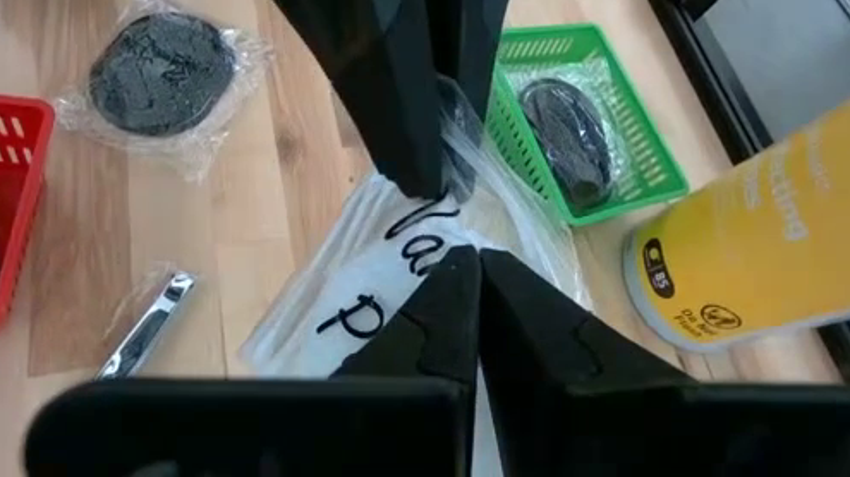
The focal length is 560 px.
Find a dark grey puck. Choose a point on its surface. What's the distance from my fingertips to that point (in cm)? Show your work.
Where the fingertips would meet: at (478, 265), depth ≈ 10.9 cm
Dark grey puck: at (162, 71), depth ≈ 35.2 cm
Ahead = object depth - fingertip depth = 35.2 - 10.9 = 24.3 cm
Right of the fingertips ≈ -17.7 cm
Down from the fingertips ≈ -8.2 cm
Total distance = sqrt(ahead^2 + right^2 + down^2) = sqrt(24.3^2 + (-17.7)^2 + (-8.2)^2) = 31.2 cm
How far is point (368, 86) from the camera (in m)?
0.12
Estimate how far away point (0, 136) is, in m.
0.28
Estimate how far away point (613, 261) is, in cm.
41.2
